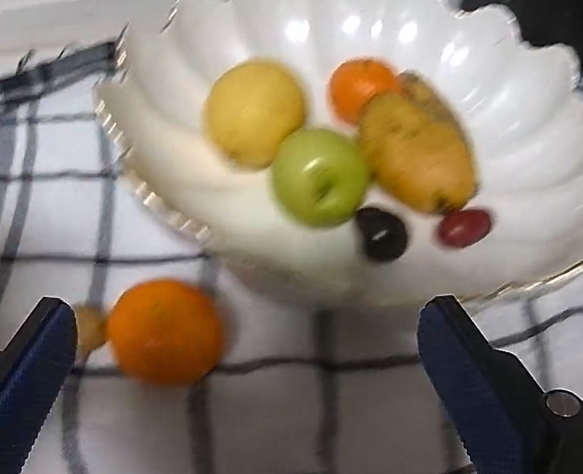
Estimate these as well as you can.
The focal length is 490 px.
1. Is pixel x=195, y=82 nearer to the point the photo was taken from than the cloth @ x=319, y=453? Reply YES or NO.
NO
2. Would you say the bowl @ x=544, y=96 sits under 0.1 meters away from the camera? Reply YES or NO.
NO
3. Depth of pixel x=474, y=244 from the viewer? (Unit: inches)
approximately 9.7 inches
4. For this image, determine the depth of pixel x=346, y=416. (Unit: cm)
approximately 19.4 centimeters
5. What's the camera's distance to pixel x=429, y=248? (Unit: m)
approximately 0.246 meters
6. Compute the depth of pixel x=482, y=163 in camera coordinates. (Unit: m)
approximately 0.291 meters
